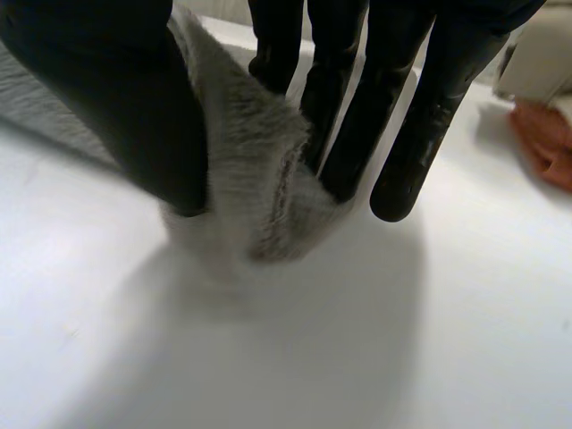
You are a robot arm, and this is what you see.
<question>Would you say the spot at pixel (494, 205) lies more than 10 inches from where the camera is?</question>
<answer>No</answer>
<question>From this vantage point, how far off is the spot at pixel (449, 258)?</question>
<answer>6.4 inches</answer>
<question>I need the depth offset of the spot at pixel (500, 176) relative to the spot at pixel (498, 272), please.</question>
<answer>3.6 inches</answer>
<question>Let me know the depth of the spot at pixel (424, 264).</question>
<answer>6.2 inches</answer>
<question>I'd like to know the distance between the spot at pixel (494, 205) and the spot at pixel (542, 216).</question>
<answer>1.2 inches</answer>
